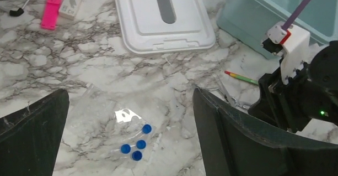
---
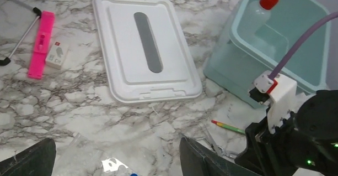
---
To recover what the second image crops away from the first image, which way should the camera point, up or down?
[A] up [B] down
B

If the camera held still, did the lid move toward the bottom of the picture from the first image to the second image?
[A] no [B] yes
B

